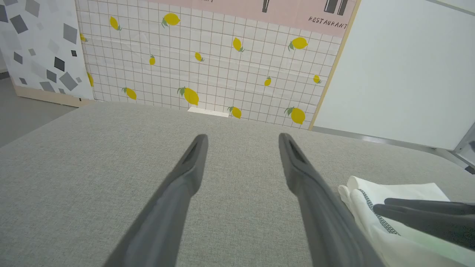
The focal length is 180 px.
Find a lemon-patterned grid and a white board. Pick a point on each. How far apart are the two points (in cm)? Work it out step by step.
Lemon-patterned grid: at (228, 76), depth ≈ 93.5 cm
White board: at (399, 97), depth ≈ 108.6 cm
Difference in the image plane ≈ 104.6 cm
Depth difference = 108.6 - 93.5 = 15.1 cm
Total distance = √(difference in the image plane² + depth difference²) = √(104.6² + 15.1²) = 105.7 cm
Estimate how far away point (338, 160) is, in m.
0.384
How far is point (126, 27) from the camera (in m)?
0.855
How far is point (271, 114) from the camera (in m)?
1.020
